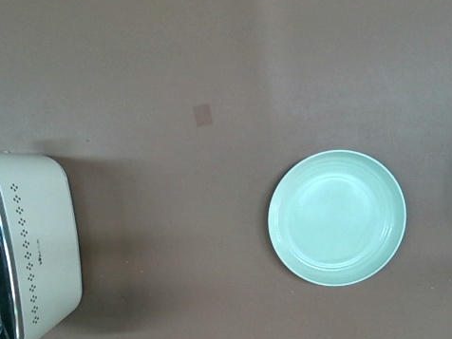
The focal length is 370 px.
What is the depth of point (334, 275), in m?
0.555
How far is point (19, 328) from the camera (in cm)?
41.1
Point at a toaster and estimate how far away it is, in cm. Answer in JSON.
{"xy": [12, 197], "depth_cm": 40.8}
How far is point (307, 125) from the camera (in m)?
0.536
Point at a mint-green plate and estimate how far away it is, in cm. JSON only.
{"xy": [337, 208], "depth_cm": 54.6}
